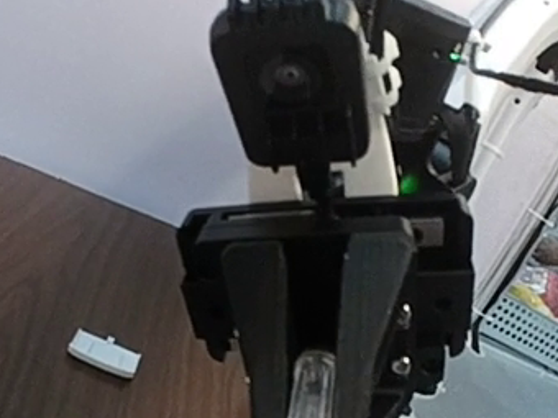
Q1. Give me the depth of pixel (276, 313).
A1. 149 mm.

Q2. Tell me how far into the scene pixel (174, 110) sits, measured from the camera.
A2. 660 mm.

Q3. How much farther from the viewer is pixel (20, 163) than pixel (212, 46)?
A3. 483 mm.

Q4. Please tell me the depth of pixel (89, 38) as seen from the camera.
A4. 627 mm.

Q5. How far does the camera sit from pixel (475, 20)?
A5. 348 mm.

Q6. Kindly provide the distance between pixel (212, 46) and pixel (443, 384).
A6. 555 mm.

